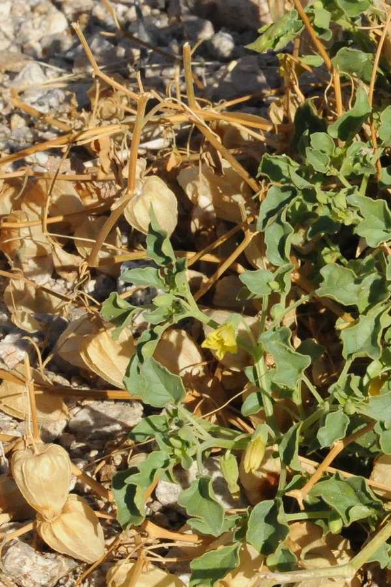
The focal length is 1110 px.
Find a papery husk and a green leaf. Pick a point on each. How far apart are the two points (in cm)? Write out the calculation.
Papery husk: pixel (96, 348), depth ≈ 39.6 cm
Green leaf: pixel (141, 484), depth ≈ 33.6 cm
Difference in the image plane ≈ 4.3 cm
Depth difference = 39.6 − 33.6 = 6.0 cm
Straight-line distance = √(difference in the image plane² + depth difference²) = √(4.3² + 6.0²) = 7.4 cm
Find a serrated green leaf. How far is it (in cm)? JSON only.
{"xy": [348, 497], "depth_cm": 34.0}
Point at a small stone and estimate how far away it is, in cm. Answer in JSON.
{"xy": [105, 419], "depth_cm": 41.8}
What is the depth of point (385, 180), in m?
0.382
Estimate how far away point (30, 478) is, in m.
0.352
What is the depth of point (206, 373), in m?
0.408
